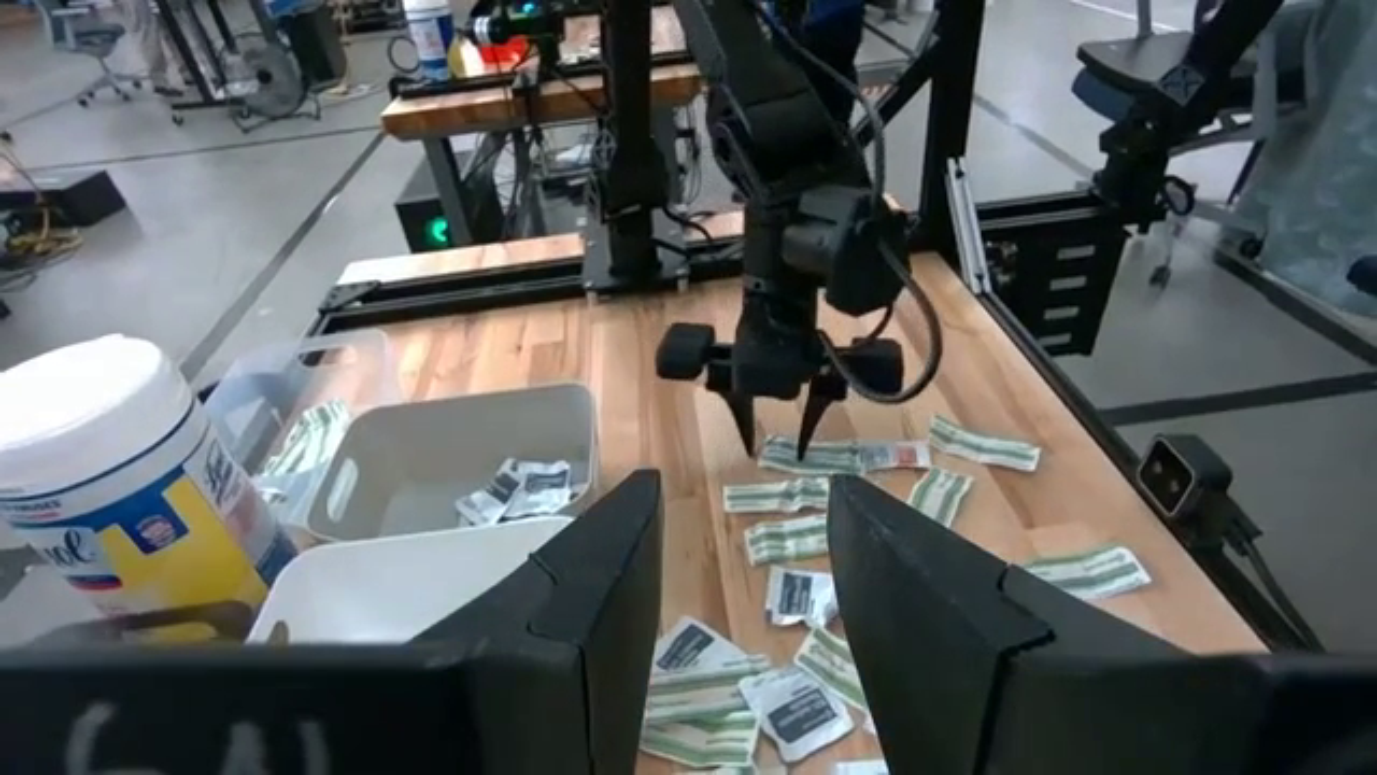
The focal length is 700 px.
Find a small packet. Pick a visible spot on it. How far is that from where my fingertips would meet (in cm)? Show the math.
Where the fingertips would meet: pixel (757, 515), depth ~ 11.0 cm
Small packet: pixel (805, 717), depth ~ 40.0 cm
Forward = object depth - fingertip depth = 40.0 - 11.0 = 29.0 cm
Right of the fingertips ~ 5.5 cm
Down from the fingertips ~ 16.8 cm
Distance = sqrt(forward**2 + right**2 + down**2) = sqrt(29.0**2 + 5.5**2 + 16.8**2) = 34.0 cm
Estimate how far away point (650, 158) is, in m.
0.721
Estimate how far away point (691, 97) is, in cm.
164.1
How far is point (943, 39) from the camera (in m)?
0.686
